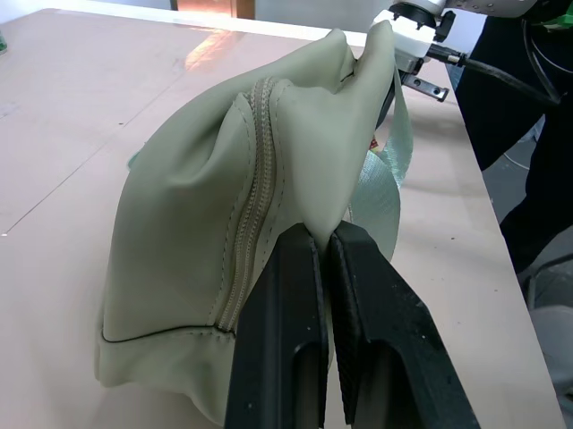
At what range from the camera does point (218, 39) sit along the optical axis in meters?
0.607

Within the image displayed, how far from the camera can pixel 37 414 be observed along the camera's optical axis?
0.178 meters

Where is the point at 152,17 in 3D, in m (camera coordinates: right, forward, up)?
(-0.265, 0.681, 0.391)

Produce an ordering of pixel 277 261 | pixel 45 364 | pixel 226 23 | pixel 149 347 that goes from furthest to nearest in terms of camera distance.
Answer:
pixel 226 23
pixel 45 364
pixel 149 347
pixel 277 261

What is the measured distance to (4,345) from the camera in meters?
0.201

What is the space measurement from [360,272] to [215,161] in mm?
51

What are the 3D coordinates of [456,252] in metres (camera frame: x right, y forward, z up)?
(0.135, 0.281, -0.029)

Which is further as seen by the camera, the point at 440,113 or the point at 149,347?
the point at 440,113

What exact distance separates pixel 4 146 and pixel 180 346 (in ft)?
1.121

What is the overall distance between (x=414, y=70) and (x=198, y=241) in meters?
0.340

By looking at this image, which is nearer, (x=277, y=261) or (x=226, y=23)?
(x=277, y=261)

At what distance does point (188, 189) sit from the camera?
97mm

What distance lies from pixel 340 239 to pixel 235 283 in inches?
1.97

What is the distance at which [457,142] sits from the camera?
16.02 inches

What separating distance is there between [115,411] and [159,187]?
0.487ft

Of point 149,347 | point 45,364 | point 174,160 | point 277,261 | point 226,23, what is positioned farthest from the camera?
point 226,23

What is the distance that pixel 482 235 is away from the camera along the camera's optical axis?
29.8cm

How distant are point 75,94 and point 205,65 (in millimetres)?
182

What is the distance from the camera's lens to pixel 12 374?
190mm

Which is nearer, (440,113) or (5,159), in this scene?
(5,159)

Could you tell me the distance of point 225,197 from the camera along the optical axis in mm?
101

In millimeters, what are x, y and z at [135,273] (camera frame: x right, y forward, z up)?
(-47, 109, -18)

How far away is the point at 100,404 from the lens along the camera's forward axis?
18.3cm
